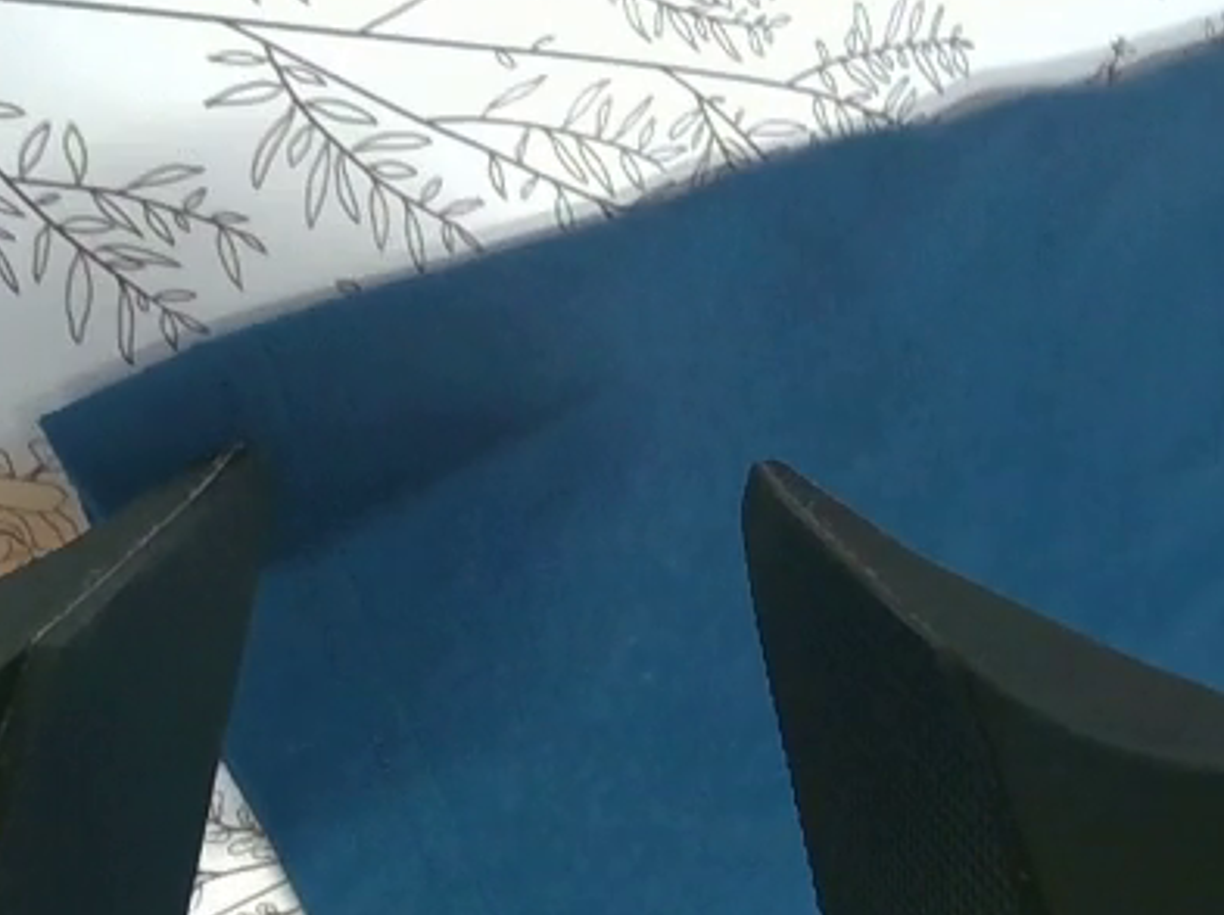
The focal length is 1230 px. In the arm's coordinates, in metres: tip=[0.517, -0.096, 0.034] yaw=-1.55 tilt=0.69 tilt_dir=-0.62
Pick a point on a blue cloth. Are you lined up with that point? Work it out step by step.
Blue cloth: pixel (1160, 347)
Spot straight below the gripper: (440, 435)
Offset right in the picture ≈ 0.141 m
Offset up in the picture ≈ -0.008 m (measured in the arm's xy plane; from this camera angle, the point appears above the landing spot)
Picture right, in the arm's axes = (cos(yaw), sin(yaw)) = (cos(-1.55), sin(-1.55)) = (0.021, -1.000)
Picture up, in the arm's axes = (-sin(yaw), cos(yaw)) = (1.000, 0.021)
Move = offset right × picture right + offset up × picture up = 0.141 × (0.021, -1.000) + (-0.008) × (1.000, 0.021) = (-0.005, -0.141) m
New position = tip + move = (0.517, -0.096) + (-0.005, -0.141) = (0.512, -0.237) m
Distance to move = √((-0.005)² + (-0.141)²) = 0.141 m
Lined up (within 0.02 m)? 0.141 ≥ 0.02, so no
